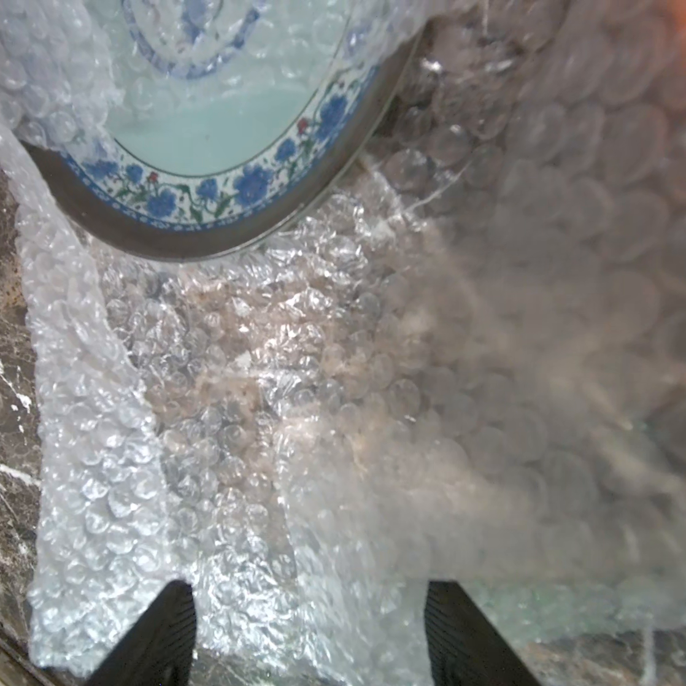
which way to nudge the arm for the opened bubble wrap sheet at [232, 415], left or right That's left.
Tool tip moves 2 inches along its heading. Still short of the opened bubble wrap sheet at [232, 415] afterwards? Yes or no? yes
